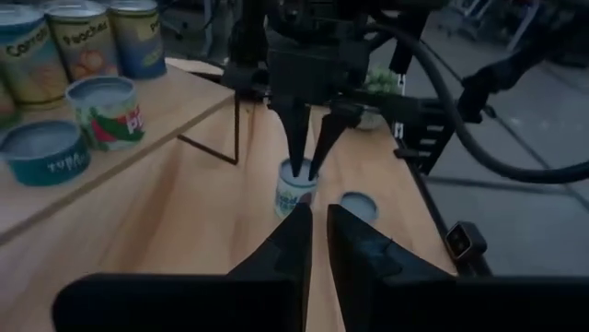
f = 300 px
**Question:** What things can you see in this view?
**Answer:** I can see several food cans, a wooden shelf and table, a black robot arm with a gripper, a cable, a small round object on the table, and my own dark gripper fingers.

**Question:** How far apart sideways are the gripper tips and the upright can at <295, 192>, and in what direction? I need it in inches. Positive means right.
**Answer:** -0.5

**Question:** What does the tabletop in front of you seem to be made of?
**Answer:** Light-coloured wood

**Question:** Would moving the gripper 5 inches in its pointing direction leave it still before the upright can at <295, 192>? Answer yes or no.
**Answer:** Yes.

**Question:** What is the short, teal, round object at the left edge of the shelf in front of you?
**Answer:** It is a short can labelled as tuna.

